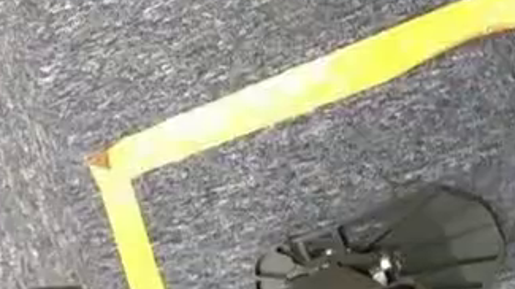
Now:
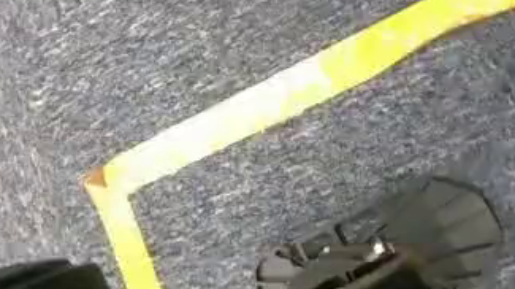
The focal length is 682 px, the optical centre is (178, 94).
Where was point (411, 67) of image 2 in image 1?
[427, 73]
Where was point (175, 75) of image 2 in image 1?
[186, 63]
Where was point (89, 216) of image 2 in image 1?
[91, 197]
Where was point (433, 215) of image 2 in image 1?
[438, 224]
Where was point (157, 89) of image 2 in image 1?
[168, 75]
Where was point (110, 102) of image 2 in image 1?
[118, 84]
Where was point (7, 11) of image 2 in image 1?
out of view
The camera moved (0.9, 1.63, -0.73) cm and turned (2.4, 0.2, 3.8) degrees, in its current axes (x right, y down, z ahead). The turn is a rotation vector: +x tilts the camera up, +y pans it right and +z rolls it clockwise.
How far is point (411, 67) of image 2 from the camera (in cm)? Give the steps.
Match in image 1: (427, 73)
Lens distortion: small
Corrected for the turn = (427, 73) rotated by (-2.4, -0.2, -3.8) degrees = (423, 85)
Parallax in y = 85 - 67 = 18 px
Pixels from centre = 85 - 94 = -9 px
Depth = (focal length * move down - pixels from centre * move ahead) / parallax = (682 * 1.63 - (-9) * (-0.73)) / 18 = (1111.66 - 6.57) / 18 = 1105.09 / 18 = 61.4 cm
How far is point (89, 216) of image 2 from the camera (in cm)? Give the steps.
Match in image 1: (91, 197)
Lens distortion: small
Corrected for the turn = (91, 197) rotated by (-2.4, -0.2, -3.8) degrees = (96, 232)
Parallax in y = 232 - 216 = 16 px
Pixels from centre = 232 - 94 = 138 px
Depth = (focal length * move down - pixels from centre * move ahead) / parallax = (682 * 1.63 - 138 * (-0.73)) / 16 = (1111.66 - (-100.74)) / 16 = 1212.4 / 16 = 75.8 cm
